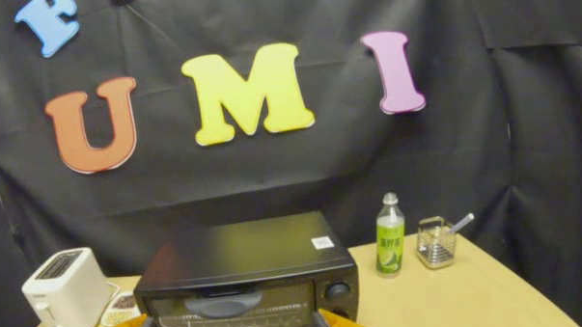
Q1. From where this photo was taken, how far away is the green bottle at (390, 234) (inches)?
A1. Its depth is about 24.7 inches.

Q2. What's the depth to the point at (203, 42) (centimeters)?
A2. It's about 83.4 centimeters away.

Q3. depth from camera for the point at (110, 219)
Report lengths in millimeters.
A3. Looks like 821 millimeters.

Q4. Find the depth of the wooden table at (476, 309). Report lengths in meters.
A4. Somewhere near 0.456 meters.

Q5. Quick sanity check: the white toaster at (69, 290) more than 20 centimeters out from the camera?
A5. Yep.

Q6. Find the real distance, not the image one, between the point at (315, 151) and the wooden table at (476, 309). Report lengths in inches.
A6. It comes to 25.6 inches.

